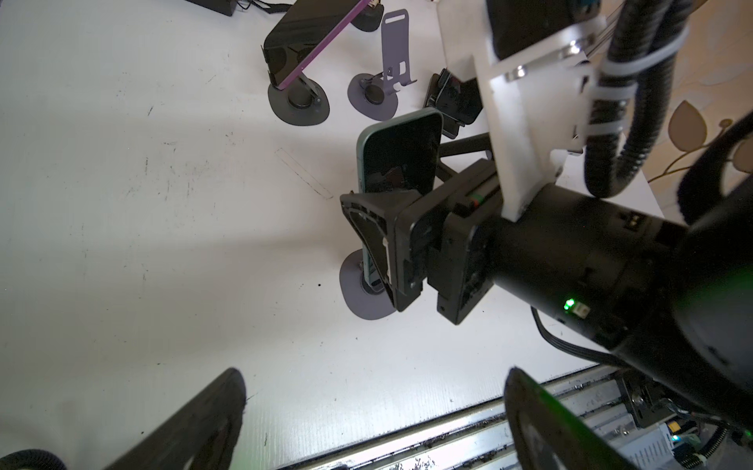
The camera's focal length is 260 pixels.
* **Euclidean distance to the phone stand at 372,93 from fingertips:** 41.3 cm.
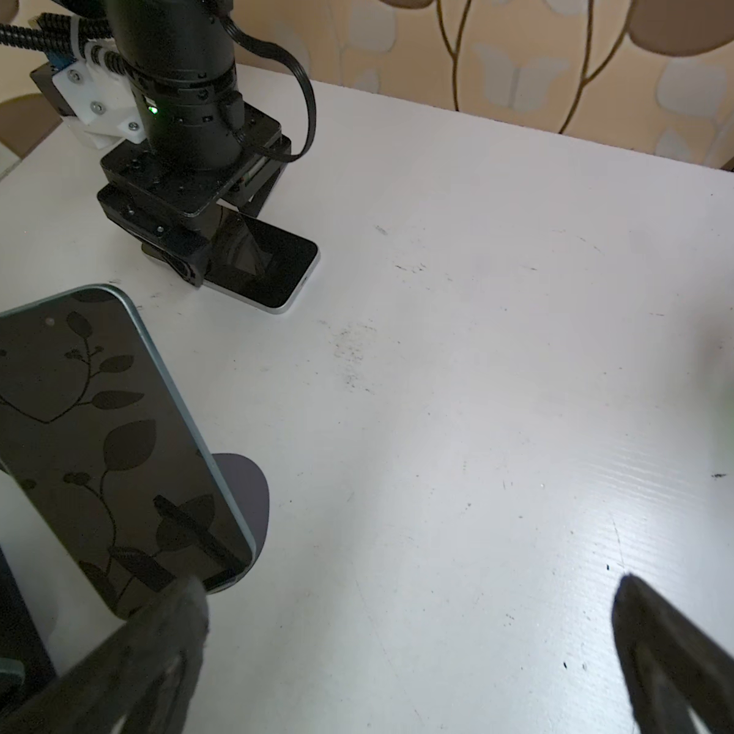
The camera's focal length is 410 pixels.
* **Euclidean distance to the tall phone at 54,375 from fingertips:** 16.8 cm.
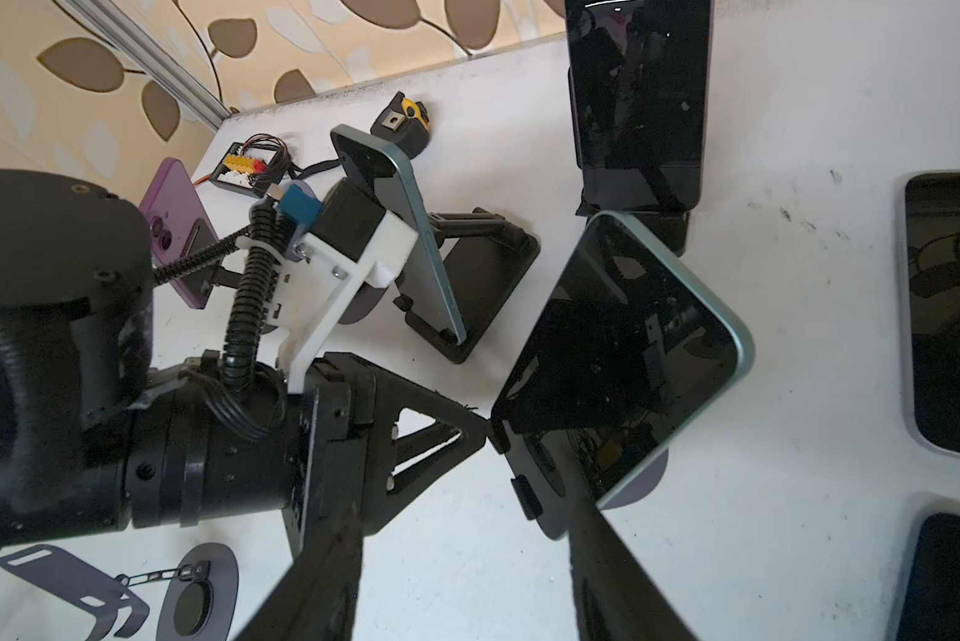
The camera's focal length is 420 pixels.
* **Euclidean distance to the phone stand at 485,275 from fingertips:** 25.8 cm.
